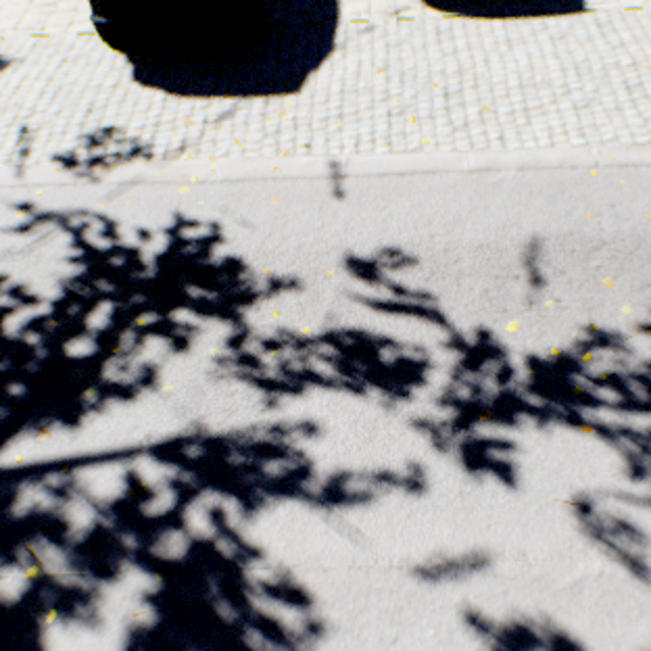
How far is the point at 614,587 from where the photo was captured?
398 cm

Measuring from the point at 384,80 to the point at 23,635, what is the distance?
277 inches

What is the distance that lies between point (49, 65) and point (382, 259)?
5.88 m

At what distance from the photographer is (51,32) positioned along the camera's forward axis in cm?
1039

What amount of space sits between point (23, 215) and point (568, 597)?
6374 mm

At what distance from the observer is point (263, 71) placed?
8956 millimetres

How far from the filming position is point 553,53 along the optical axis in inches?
341

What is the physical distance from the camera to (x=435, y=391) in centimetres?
524

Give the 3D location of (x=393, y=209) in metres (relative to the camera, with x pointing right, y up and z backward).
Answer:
(0.72, 1.12, -6.87)

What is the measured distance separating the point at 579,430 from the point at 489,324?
49.5 inches

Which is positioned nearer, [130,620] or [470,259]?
[130,620]

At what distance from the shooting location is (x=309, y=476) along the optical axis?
15.9 ft

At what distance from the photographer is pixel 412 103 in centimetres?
812

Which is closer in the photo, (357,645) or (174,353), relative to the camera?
(357,645)

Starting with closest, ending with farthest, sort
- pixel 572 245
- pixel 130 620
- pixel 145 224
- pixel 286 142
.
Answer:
pixel 130 620
pixel 572 245
pixel 145 224
pixel 286 142

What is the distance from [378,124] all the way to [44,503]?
17.5ft

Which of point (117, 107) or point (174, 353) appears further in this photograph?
point (117, 107)

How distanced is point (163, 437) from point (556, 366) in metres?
3.16

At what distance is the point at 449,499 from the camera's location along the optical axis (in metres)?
4.56

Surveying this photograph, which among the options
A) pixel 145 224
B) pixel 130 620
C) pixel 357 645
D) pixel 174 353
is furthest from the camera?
pixel 145 224

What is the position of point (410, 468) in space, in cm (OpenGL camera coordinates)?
(64, -107, -478)

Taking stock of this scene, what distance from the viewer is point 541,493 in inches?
177

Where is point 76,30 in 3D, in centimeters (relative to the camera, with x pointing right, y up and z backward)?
(-342, 405, -1037)
